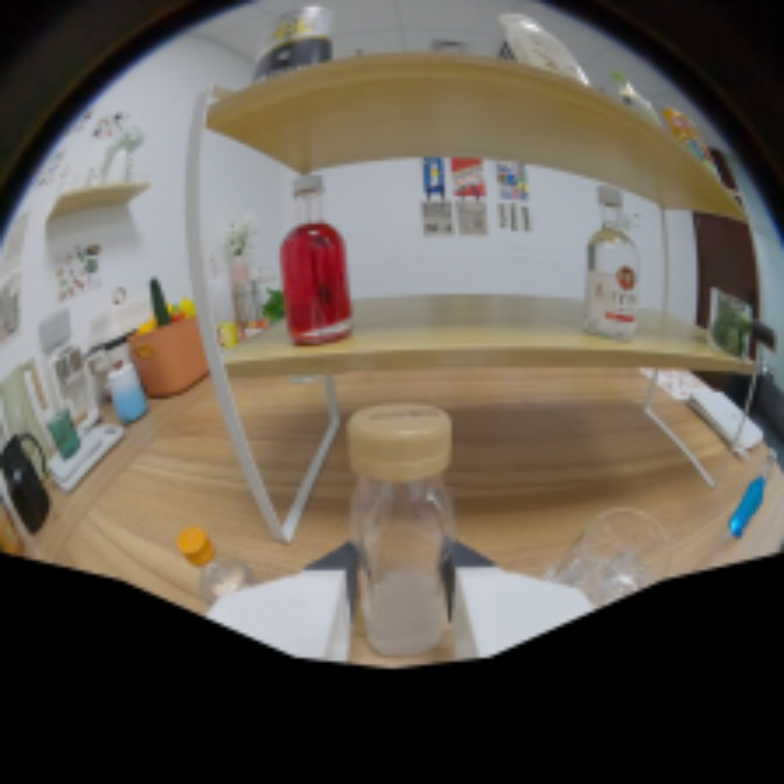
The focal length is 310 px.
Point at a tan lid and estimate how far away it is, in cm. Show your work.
Pixel: (400, 442)
Opposite edges: (351, 442), (449, 442)
Apparent span = 449 - 351 = 98 px
Physical span ≈ 3.0 cm
Depth = focal length × physical span / apparent span = 310 × 3.0 / 98 = 9.5 cm
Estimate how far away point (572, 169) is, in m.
0.217
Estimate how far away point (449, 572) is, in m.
0.101
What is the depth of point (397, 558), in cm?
9.3
